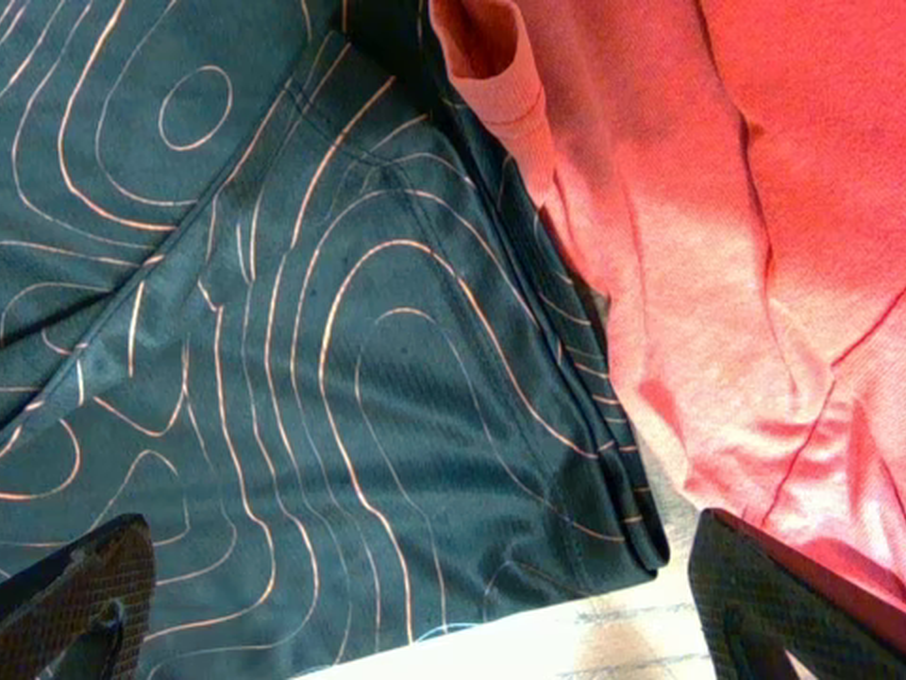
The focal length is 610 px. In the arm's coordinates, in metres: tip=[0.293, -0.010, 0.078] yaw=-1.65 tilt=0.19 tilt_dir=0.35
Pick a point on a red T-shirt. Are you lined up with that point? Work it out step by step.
Red T-shirt: at (803, 246)
Going straight down, the gripper lands at: (443, 380)
Offset right in the picture ≈ 0.084 m
Offset up in the picture ≈ 0.044 m
Picture right, in the arm's axes = (cos(yaw), sin(yaw)) = (cos(-1.65), sin(-1.65)) = (-0.079, -0.997)
Picture up, in the arm's axes = (-sin(yaw), cos(yaw)) = (0.997, -0.079)
Move = offset right · picture right + offset up · picture up = 0.084 · (-0.079, -0.997) + 0.044 · (0.997, -0.079) = (0.037, -0.087) m
Target = tip + move = (0.293, -0.010) + (0.037, -0.087) = (0.330, -0.097) m
Distance to move = √(0.037² + (-0.087)²) = 0.095 m
Lined up (within 0.02 m)? 0.095 ≥ 0.02, so no
